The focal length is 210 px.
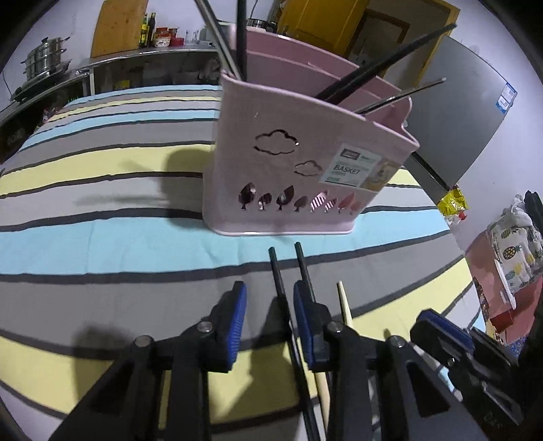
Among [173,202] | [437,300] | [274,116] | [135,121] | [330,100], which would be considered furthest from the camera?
[135,121]

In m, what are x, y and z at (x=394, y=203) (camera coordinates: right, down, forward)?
(0.176, -0.041, 0.252)

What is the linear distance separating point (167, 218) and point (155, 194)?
0.095 feet

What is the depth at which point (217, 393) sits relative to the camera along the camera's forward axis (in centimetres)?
9.1

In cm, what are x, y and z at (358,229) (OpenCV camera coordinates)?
(9.2, -0.4, 20.1)

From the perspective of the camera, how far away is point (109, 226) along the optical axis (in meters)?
0.126

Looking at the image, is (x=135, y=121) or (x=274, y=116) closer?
(x=274, y=116)

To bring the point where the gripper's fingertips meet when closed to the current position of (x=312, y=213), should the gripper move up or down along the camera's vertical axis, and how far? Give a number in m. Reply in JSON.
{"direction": "up", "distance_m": 0.050}

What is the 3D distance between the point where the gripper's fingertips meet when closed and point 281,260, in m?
0.030

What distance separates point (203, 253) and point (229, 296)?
0.156 feet

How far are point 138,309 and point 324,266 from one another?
140mm

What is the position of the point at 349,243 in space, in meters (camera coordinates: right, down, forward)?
(0.076, 0.010, 0.186)

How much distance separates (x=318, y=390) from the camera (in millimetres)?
106

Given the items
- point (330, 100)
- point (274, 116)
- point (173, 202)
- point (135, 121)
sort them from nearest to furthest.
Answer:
point (274, 116), point (330, 100), point (173, 202), point (135, 121)

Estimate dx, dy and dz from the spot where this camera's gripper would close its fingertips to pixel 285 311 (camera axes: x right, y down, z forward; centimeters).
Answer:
(1.1, 1.7, 0.1)

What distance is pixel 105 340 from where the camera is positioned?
0.084 m

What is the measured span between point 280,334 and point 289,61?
0.575 feet

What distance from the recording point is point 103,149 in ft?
0.541

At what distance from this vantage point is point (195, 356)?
6.2 centimetres

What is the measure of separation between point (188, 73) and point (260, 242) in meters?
1.489

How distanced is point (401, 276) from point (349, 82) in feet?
0.603

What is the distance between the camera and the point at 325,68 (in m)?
0.137

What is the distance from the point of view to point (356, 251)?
0.182 meters

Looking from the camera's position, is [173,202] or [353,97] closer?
[353,97]

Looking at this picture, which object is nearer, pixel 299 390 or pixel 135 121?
pixel 299 390

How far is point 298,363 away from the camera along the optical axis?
0.370 ft

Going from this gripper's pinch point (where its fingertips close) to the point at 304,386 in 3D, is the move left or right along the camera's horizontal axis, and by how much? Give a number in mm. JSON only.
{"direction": "right", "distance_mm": 23}
